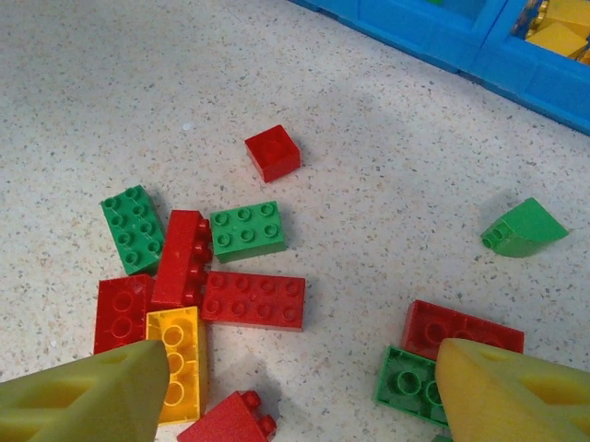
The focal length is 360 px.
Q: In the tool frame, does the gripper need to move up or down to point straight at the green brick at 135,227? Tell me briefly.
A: It's down.
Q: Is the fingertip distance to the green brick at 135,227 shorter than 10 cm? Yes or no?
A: No.
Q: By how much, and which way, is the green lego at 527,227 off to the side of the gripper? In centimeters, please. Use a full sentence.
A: To line the gripper up with the green lego at 527,227, it needs to move 14.4 cm right.
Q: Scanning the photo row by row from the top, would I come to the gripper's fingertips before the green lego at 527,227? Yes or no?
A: No.
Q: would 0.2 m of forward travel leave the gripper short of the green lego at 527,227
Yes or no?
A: No.
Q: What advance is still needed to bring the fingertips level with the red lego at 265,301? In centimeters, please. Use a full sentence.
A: Ignoring sideways offset, the red lego at 265,301 is ahead of the fingertips along the approach axis by 11.4 cm.
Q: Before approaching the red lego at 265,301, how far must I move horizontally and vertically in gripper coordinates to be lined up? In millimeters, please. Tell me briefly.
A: Shift 22 mm left and 71 mm down.
